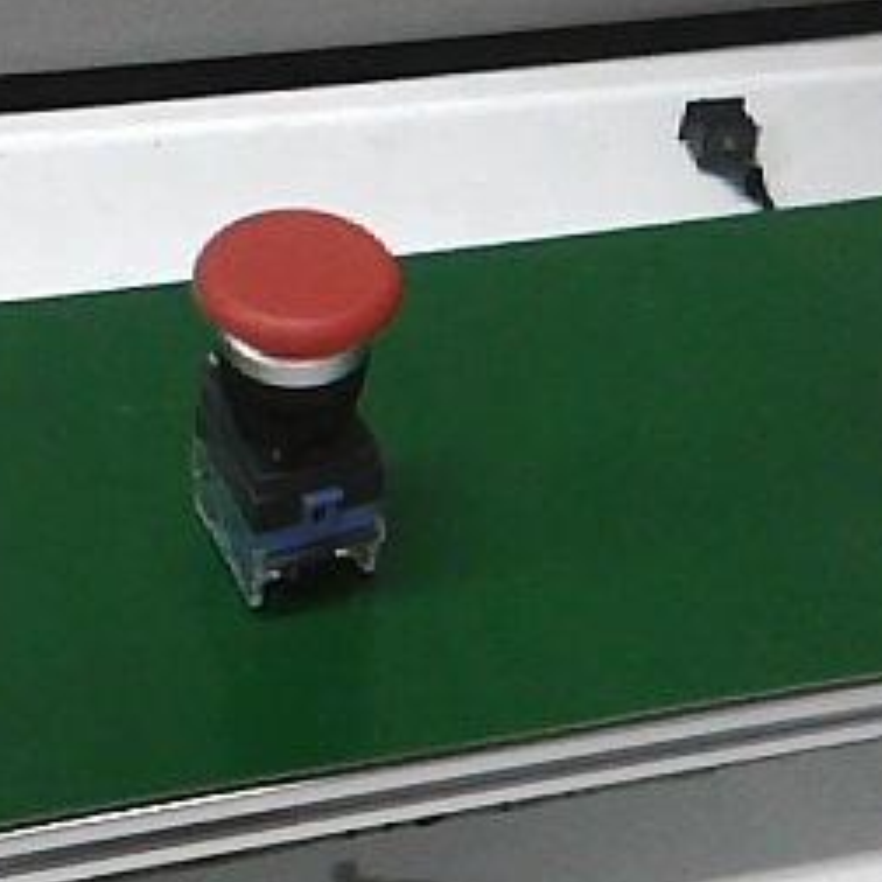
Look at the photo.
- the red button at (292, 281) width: 4 cm
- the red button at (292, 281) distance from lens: 29 cm
